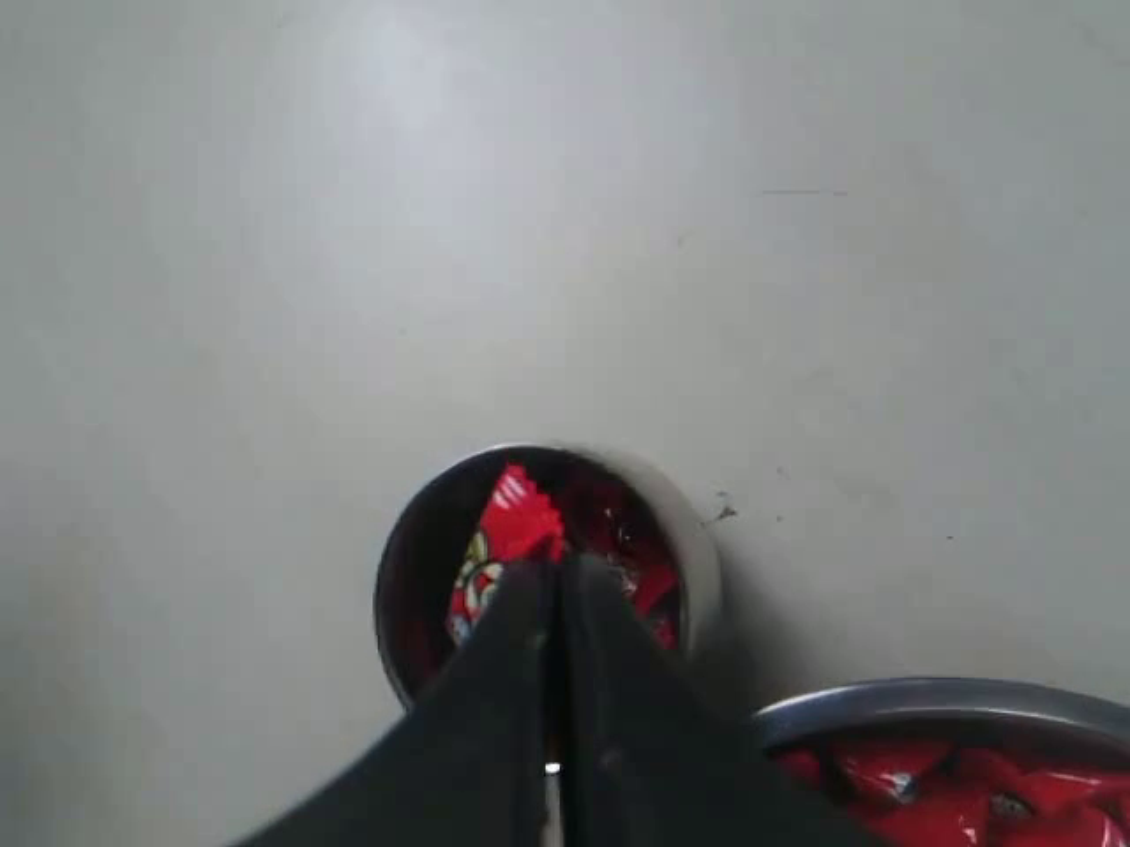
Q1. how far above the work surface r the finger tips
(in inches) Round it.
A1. The tips are 5 inches up.

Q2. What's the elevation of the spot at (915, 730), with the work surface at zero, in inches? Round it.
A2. Its height is 1 inch.

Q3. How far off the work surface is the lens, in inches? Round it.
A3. It's 10 inches up.

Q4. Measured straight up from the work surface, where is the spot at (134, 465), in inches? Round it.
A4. It's 0 inches up.

